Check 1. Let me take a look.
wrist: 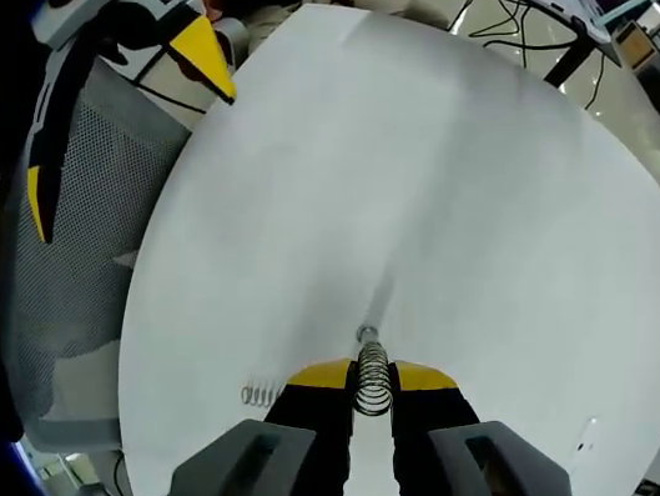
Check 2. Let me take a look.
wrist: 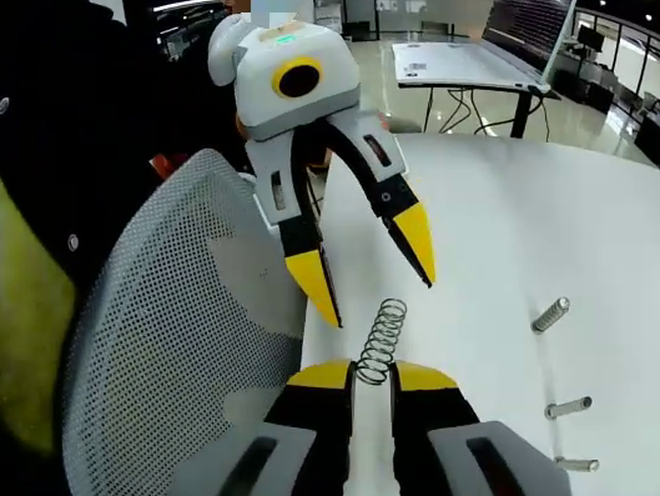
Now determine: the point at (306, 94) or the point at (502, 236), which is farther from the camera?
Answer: The point at (502, 236).
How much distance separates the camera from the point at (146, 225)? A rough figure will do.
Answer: Its depth is about 0.17 m.
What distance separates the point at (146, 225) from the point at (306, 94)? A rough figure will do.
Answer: Looks like 0.15 m.
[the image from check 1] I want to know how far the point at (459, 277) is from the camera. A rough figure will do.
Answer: I'd estimate 0.20 m.
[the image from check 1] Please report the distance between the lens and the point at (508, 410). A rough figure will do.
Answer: About 0.18 m.
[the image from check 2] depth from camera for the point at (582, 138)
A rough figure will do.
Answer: 1.71 m.
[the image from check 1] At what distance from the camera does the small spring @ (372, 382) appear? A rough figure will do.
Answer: The camera is 0.10 m from the small spring @ (372, 382).
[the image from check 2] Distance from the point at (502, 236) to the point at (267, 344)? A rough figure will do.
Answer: Roughly 0.30 m in a straight line.
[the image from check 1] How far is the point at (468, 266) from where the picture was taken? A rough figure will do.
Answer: I'd estimate 0.20 m.
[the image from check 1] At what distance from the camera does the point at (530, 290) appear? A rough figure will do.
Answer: Approximately 0.19 m.
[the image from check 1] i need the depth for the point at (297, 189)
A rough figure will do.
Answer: It's about 0.22 m away.
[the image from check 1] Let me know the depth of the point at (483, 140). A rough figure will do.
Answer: About 0.22 m.
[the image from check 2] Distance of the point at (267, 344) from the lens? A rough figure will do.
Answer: Depth: 0.26 m.
